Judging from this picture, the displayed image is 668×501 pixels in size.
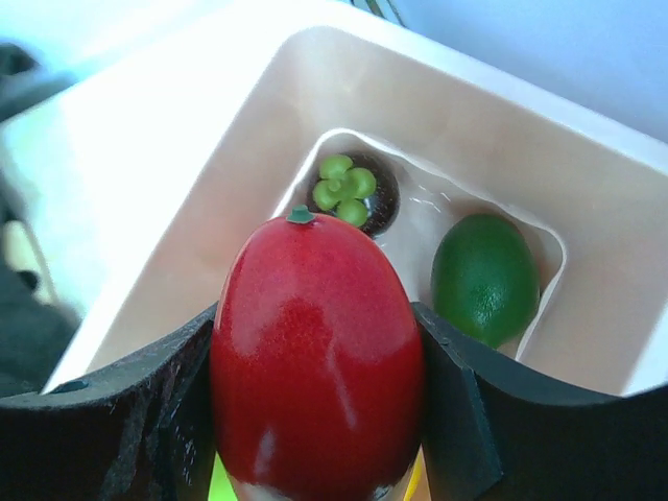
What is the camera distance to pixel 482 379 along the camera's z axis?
0.269 ft

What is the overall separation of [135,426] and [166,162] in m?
0.315

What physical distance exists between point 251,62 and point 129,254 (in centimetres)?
10.4

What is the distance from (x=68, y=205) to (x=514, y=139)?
1.160 ft

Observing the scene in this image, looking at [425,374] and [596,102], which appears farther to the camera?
[596,102]

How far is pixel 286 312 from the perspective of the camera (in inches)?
3.71

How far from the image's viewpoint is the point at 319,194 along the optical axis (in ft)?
0.854

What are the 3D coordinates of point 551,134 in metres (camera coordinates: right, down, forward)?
(0.093, -0.051, 0.173)

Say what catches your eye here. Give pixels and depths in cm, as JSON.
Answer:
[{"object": "red toy fruit", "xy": [313, 355], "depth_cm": 9.1}, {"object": "dark toy fruit", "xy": [356, 194], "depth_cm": 25.8}, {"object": "green toy fruit", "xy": [484, 277], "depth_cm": 24.0}]

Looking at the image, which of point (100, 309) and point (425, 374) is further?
point (100, 309)

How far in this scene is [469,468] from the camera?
0.088 meters

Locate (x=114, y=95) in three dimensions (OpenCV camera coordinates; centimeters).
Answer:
(-19.6, -14.2, 36.2)

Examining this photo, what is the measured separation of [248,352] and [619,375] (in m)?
0.154

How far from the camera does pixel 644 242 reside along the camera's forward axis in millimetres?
180

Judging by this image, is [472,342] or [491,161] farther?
[491,161]

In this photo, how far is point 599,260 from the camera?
8.63 inches

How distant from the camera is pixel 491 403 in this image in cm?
7.7

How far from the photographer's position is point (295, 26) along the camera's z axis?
188 millimetres
